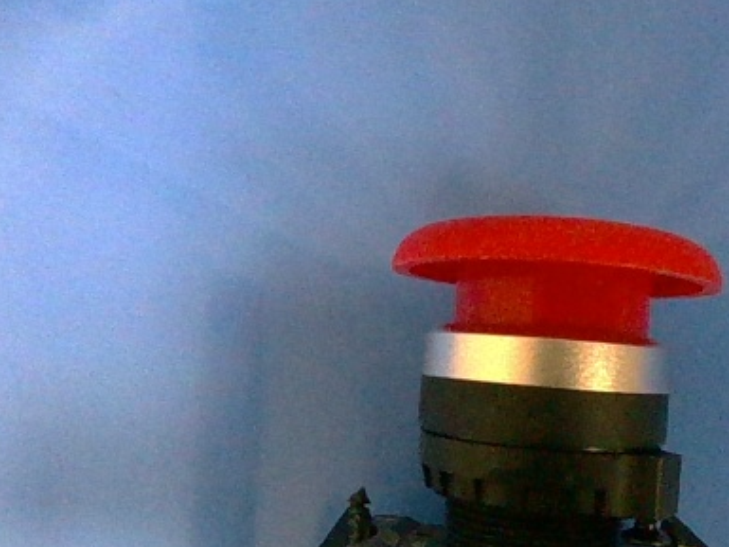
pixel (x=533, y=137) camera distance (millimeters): 124
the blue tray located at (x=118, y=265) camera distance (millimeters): 127
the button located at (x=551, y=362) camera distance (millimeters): 76
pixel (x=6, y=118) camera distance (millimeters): 134
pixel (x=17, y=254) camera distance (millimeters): 129
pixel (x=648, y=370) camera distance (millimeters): 79
